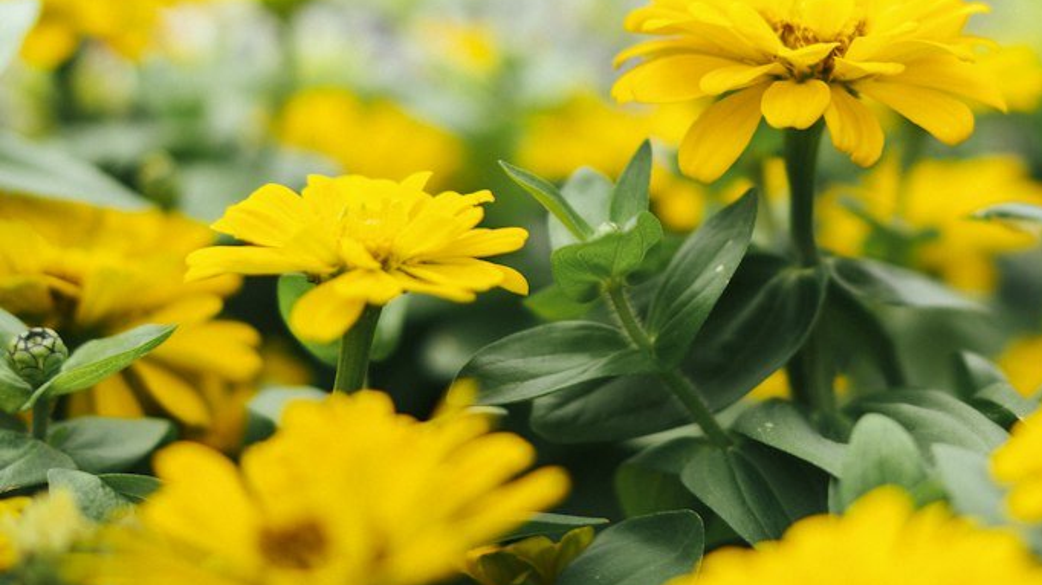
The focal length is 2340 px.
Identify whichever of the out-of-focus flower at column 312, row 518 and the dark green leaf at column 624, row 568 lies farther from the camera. dark green leaf
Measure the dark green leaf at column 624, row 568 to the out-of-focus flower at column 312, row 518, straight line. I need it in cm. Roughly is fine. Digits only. 7
